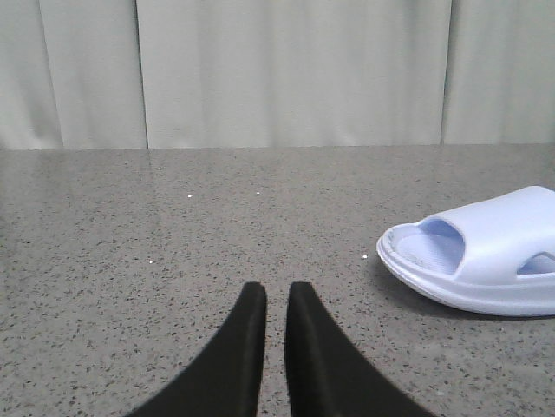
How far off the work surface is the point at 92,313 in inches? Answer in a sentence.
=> It's 0.0 in up.
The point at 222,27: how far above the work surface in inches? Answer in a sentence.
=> Its height is 6.4 in.
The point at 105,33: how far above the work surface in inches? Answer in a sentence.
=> It's 6.1 in up.
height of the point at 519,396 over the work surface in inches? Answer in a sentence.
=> Its height is 0.0 in.
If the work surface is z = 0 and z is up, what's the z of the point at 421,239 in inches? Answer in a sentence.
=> It's 0.7 in up.
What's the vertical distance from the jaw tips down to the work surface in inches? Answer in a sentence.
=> I'd estimate 3.8 in.
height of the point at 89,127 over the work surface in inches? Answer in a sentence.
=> It's 1.4 in up.
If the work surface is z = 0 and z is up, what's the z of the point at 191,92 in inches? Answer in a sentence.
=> It's 3.2 in up.
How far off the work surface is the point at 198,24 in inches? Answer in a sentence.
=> It's 6.5 in up.
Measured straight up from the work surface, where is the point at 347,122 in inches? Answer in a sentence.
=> It's 1.3 in up.
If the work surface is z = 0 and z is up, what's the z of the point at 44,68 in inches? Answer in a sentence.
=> Its height is 4.5 in.
